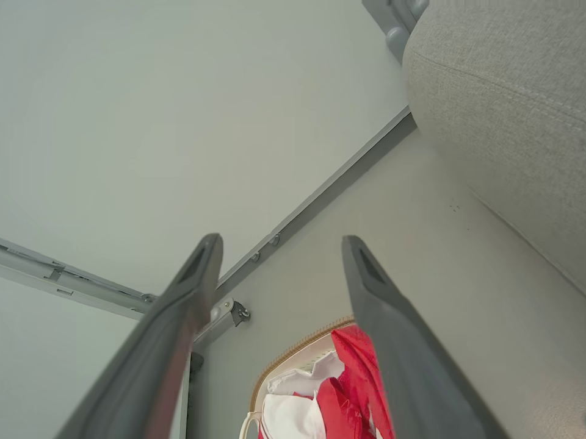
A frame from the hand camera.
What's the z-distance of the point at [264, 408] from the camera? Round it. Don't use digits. fifty centimetres
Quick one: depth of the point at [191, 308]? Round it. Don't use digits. eight centimetres
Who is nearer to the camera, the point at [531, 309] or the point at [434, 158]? the point at [531, 309]
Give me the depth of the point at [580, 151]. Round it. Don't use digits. nineteen centimetres
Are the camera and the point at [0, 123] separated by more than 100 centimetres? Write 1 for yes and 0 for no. 0
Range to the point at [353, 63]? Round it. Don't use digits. sixty-two centimetres
